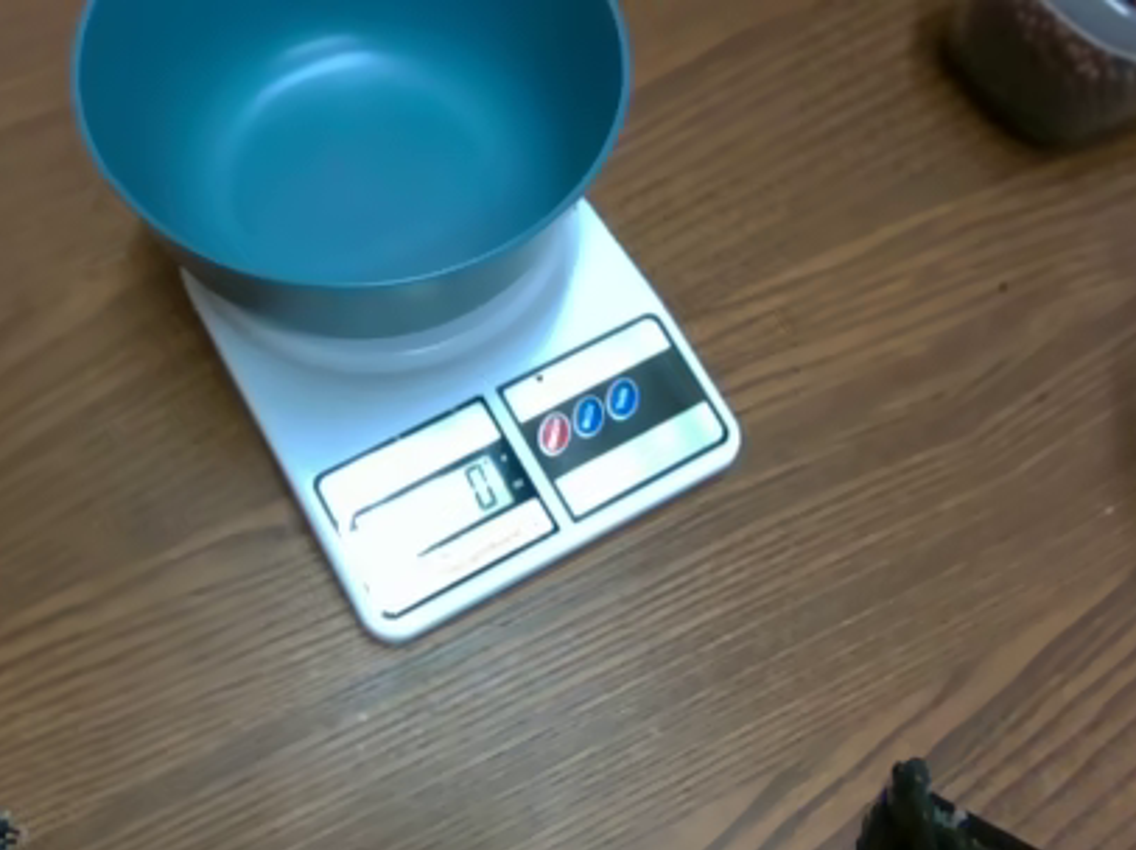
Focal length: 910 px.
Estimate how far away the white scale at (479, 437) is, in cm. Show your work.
Actual size ≈ 15.2 cm
Edge pixels: (283, 467), (642, 278)
Size in pixels = √((642 − 283)² + (467 − 278)²) = 406 px
Depth = focal length × actual size / size in pixels = 910 × 15.2 / 406 = 34.1 cm
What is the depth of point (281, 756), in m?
0.302
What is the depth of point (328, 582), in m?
0.323
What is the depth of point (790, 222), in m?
0.381
